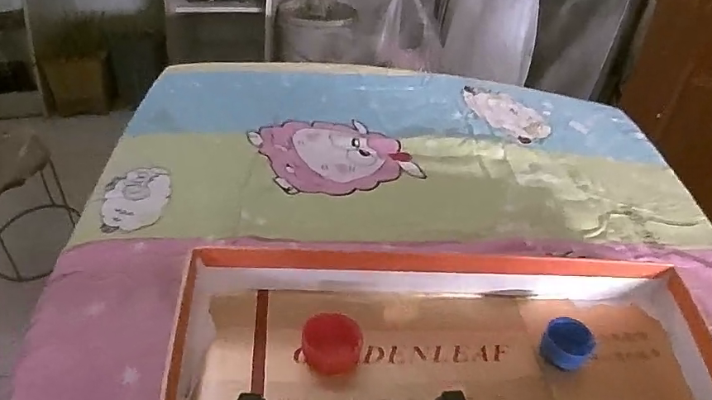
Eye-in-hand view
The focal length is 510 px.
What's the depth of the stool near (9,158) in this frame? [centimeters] 94.5
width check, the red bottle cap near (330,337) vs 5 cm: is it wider No
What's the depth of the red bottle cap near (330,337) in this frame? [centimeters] 24.7
